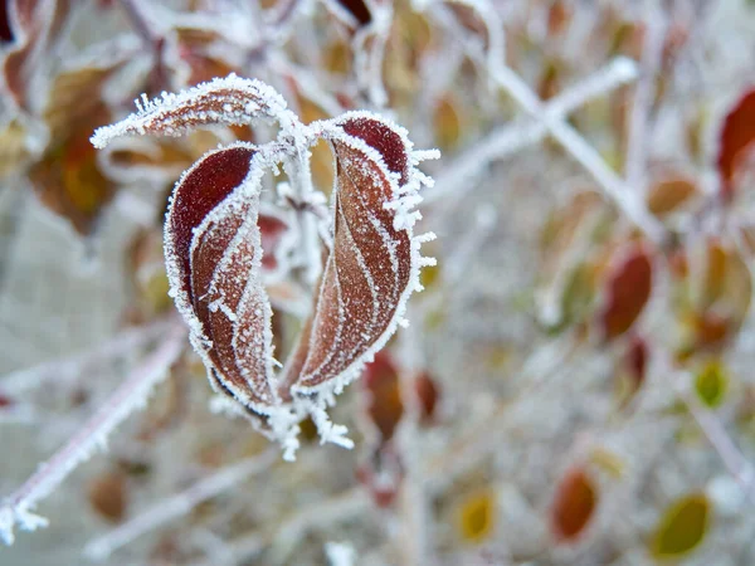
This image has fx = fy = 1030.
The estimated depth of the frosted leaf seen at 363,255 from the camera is 120 mm.
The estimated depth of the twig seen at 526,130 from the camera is 221 mm.
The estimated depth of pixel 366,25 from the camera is 172 mm.
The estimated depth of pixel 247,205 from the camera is 116 mm.
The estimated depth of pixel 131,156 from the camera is 211 mm.
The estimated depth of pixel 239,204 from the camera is 115 mm.
